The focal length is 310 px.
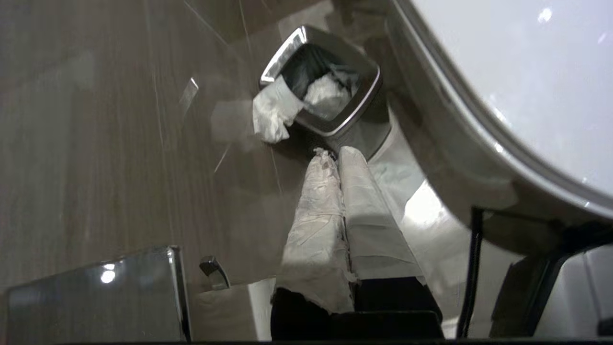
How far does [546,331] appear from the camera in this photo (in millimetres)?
464

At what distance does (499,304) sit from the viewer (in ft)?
2.306

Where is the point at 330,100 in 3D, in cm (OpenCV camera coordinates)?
(4.9, -16.0, 65.7)

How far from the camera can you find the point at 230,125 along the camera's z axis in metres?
0.487

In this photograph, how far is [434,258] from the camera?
76.1 cm

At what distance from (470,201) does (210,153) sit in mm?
640

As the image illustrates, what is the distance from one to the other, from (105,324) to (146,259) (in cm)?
3.8

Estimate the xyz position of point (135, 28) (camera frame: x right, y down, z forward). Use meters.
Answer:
(-0.187, -0.162, 0.336)

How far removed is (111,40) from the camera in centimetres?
29.6

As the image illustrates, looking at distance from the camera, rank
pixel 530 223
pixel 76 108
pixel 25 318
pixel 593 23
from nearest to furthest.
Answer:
pixel 25 318
pixel 76 108
pixel 593 23
pixel 530 223

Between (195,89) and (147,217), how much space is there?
0.211 metres

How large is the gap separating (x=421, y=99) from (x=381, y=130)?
134 mm

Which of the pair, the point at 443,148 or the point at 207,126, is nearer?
the point at 207,126

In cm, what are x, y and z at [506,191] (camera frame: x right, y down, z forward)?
(46.8, 3.5, 72.1)

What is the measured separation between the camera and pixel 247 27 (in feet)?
2.430

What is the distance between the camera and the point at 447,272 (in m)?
0.747

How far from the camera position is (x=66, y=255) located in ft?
0.651

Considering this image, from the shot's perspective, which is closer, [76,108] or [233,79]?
[76,108]

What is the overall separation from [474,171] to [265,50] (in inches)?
24.18

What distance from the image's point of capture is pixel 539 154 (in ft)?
1.074

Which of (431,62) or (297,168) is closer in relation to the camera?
(431,62)

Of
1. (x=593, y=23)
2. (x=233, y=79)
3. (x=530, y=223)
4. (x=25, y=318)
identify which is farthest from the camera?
(x=530, y=223)

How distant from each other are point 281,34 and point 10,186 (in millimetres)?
961
